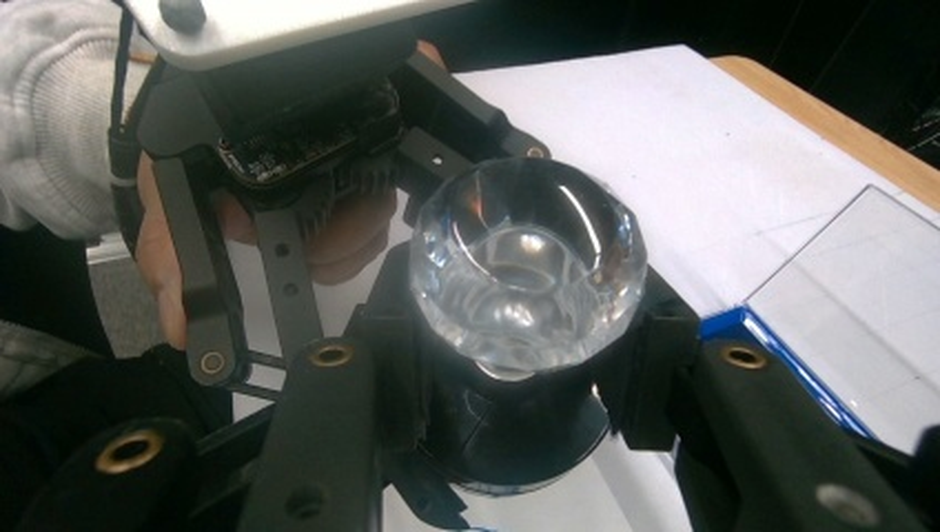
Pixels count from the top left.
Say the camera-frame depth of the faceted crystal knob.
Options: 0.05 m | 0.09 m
0.09 m
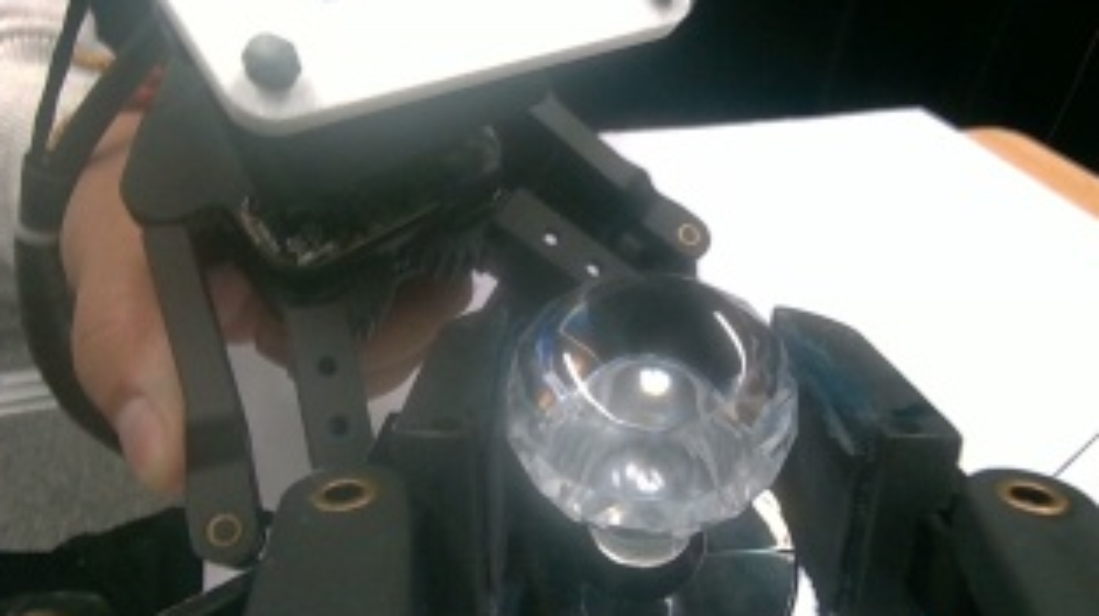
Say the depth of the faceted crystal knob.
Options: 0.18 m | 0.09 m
0.09 m
